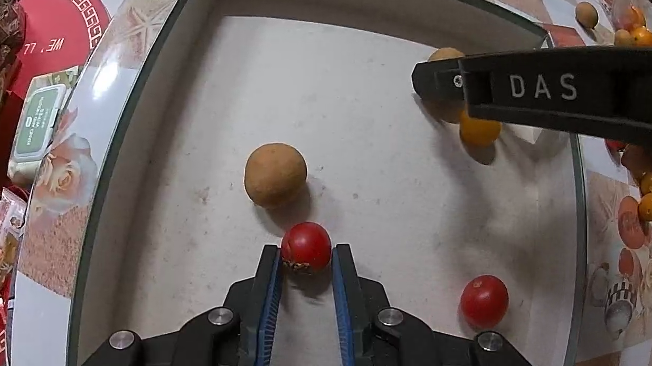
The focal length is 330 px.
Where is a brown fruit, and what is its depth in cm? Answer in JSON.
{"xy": [276, 171], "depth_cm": 11.8}
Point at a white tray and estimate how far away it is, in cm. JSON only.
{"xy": [297, 49], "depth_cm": 16.2}
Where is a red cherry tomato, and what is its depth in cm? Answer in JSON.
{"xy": [484, 299], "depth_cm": 11.1}
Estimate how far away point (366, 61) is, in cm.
16.2
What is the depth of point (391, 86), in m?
0.159
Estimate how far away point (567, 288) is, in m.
0.109
